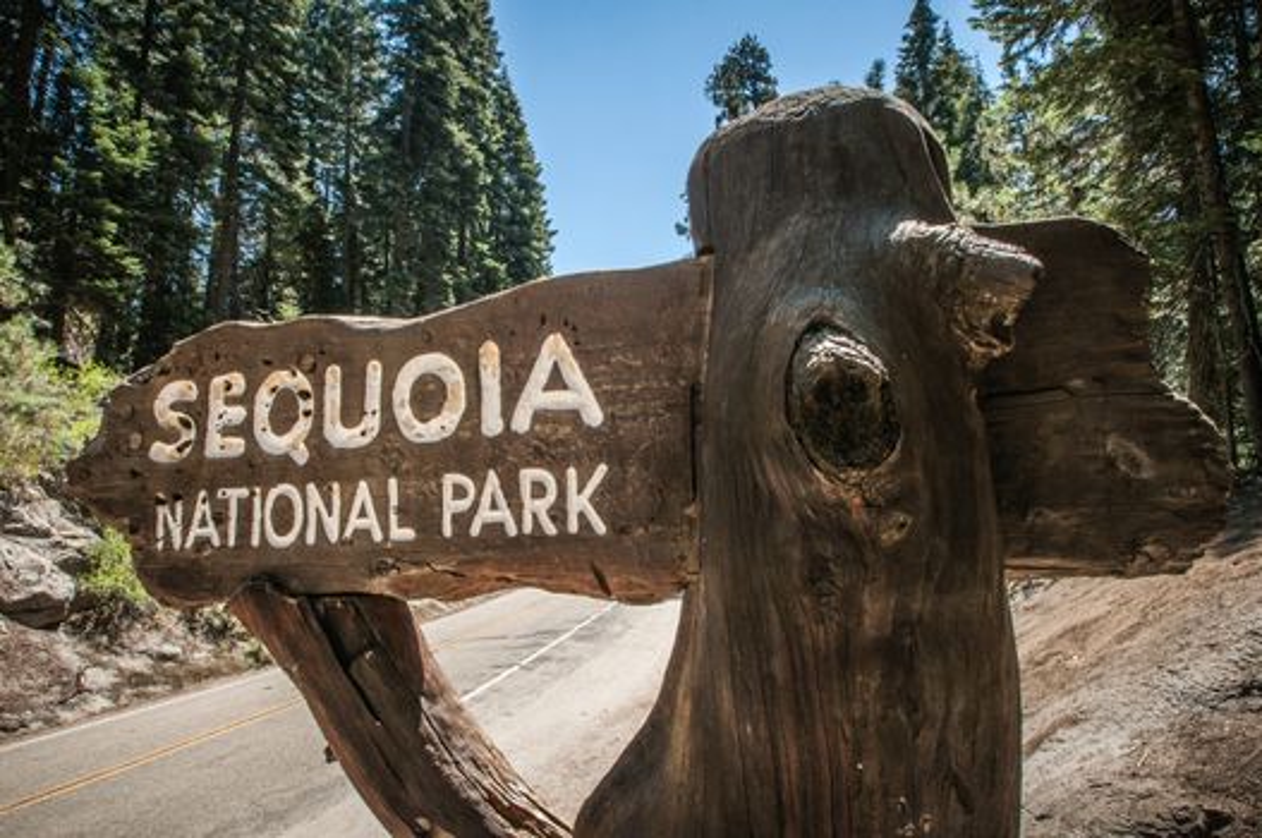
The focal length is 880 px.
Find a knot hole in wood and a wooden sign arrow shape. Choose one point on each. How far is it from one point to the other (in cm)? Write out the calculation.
Knot hole in wood: at (841, 401), depth ≈ 169.8 cm
Wooden sign arrow shape: at (422, 446), depth ≈ 204.8 cm
Offset across the image ≈ 89.9 cm
Depth offset = 204.8 − 169.8 = 35.0 cm
Total distance = √(offset across the image² + depth offset²) = √(89.9² + 35.0²) = 96.5 cm
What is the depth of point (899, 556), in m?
1.714
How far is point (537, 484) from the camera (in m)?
1.980
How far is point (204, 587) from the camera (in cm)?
216.6
